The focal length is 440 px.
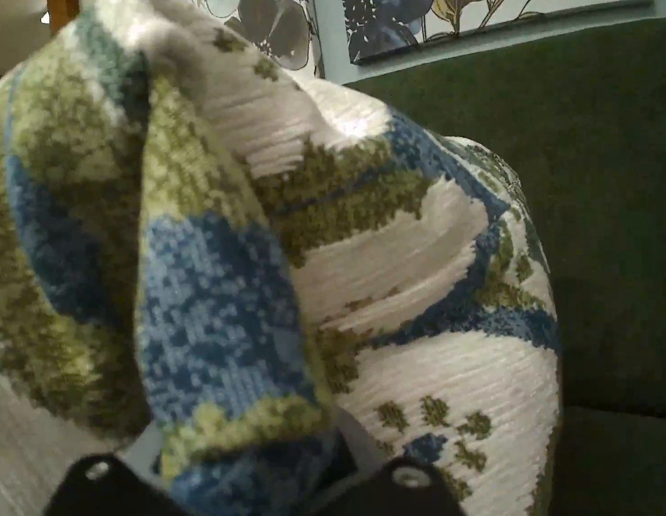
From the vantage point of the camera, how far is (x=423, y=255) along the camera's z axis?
0.117 meters

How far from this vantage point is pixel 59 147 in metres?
0.080

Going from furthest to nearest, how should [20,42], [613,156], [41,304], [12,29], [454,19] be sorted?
[20,42] → [12,29] → [454,19] → [613,156] → [41,304]

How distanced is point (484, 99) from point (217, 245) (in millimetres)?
554

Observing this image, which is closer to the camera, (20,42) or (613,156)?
(613,156)

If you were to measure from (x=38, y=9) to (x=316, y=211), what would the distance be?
154.50 inches

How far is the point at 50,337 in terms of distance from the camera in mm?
86

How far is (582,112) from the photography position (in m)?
0.484

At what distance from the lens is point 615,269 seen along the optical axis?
0.444 metres

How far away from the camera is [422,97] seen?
60.0 cm

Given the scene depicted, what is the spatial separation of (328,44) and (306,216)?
42.72 inches

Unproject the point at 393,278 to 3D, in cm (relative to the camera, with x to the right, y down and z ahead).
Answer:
(1.6, 0.5, 11.4)

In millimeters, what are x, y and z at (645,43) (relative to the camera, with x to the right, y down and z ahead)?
(354, -236, 461)

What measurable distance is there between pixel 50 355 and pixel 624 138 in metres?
0.541

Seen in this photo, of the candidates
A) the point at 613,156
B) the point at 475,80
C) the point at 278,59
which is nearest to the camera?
the point at 613,156

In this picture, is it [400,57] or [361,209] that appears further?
[400,57]

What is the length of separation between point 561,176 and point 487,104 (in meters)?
0.130

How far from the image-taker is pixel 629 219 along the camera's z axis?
44.1 centimetres

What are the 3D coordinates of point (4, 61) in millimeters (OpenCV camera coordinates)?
(-3112, -1945, 3521)

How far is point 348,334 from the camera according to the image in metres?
0.111

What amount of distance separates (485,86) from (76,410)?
58.4cm

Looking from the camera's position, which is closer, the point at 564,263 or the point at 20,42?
the point at 564,263

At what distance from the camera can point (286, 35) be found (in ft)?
3.558
